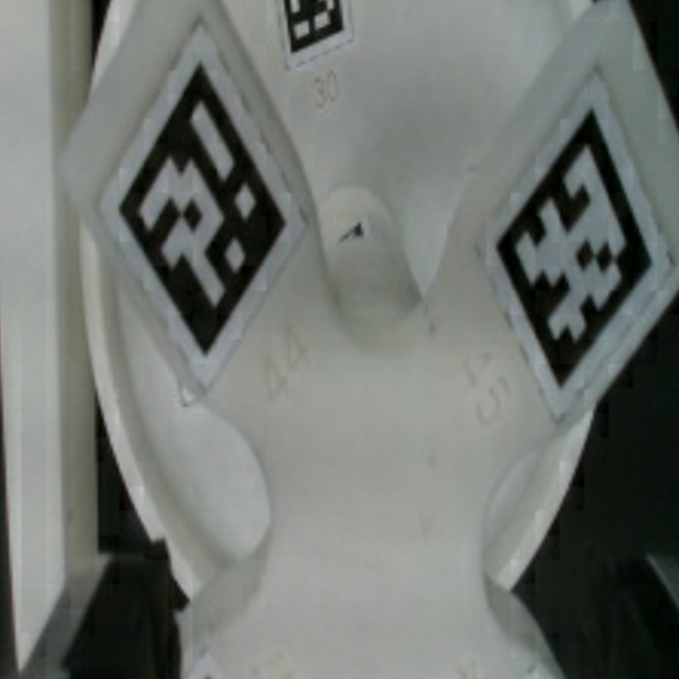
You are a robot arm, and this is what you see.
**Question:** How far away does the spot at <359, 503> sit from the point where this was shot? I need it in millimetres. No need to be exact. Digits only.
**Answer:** 90

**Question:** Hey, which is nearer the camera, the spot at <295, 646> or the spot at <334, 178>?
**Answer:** spot at <295, 646>

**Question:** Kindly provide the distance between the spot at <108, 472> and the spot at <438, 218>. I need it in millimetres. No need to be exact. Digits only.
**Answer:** 154

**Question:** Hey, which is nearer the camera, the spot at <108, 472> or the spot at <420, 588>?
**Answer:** spot at <420, 588>

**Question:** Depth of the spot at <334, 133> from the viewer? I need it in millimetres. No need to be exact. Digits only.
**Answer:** 188

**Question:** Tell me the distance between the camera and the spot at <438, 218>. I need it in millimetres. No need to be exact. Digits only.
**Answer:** 195

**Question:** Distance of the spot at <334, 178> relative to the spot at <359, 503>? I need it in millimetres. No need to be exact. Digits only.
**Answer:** 114

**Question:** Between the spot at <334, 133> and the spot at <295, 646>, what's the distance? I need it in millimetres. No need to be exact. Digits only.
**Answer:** 122

